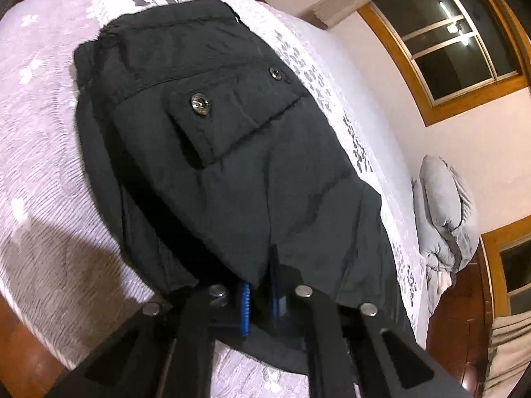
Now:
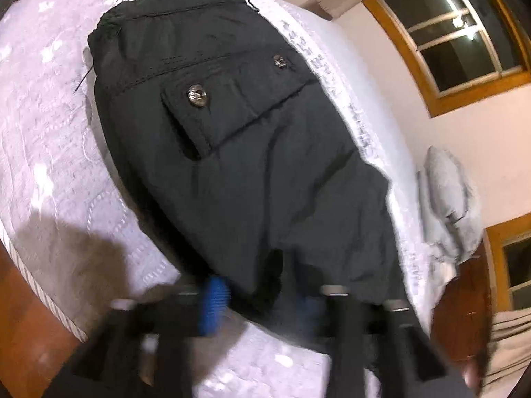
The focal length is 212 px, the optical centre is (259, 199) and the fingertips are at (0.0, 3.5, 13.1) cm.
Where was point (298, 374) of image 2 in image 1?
out of view
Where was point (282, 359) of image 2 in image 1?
[269, 386]
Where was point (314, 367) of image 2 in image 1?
[304, 390]
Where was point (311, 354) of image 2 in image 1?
[299, 378]
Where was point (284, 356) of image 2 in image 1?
[271, 383]
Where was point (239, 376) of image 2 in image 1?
out of view
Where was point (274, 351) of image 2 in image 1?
[261, 378]
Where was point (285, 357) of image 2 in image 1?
[273, 384]
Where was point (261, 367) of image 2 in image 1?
[247, 393]
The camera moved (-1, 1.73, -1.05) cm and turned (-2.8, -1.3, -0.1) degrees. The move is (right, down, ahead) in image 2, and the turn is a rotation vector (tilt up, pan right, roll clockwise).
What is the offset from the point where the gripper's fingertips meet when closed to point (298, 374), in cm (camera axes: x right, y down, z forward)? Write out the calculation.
In image 1: out of view, so can't triangulate
Estimated depth ~ 17.8 cm
Right of the camera ~ 4.5 cm
Down from the camera ~ 20.1 cm
Offset = (right, down, depth) - fingertips = (4.5, 20.1, 17.8) - (0.0, 3.5, 13.1) = (4.5, 16.6, 4.7) cm
Would the fingertips close on that exact spot? no
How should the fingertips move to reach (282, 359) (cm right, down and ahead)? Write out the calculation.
In image 1: (269, 386)
Lens distortion: too large to triangulate
Estimated depth ~ 17.2 cm
Right of the camera ~ 2.4 cm
Down from the camera ~ 16.7 cm
Offset = (right, down, depth) - fingertips = (2.4, 16.7, 17.2) - (0.0, 3.5, 13.1) = (2.4, 13.2, 4.1) cm
Would the fingertips close on that exact spot? no
